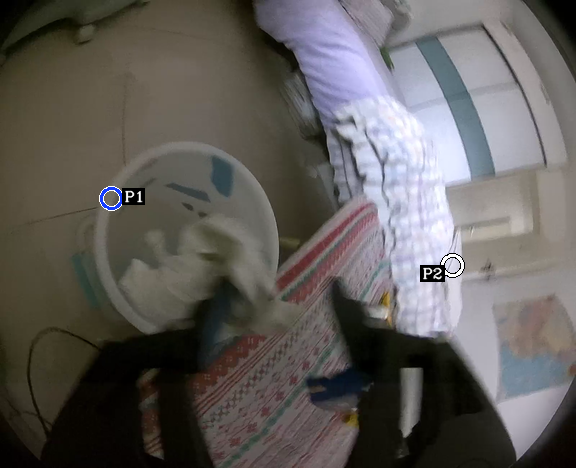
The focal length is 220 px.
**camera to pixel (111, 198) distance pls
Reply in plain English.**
About 127 millimetres from the camera.

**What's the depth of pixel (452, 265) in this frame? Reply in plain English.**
438 millimetres, roughly.

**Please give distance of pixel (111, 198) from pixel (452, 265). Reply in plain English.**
Approximately 662 millimetres.

